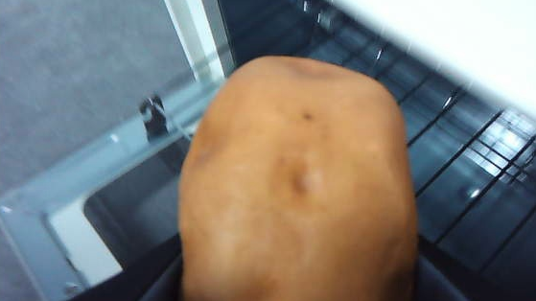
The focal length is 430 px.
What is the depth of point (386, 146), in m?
0.095
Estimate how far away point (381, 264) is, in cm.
8.9
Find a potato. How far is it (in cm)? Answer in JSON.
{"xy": [296, 219], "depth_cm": 8.3}
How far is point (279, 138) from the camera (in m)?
0.089
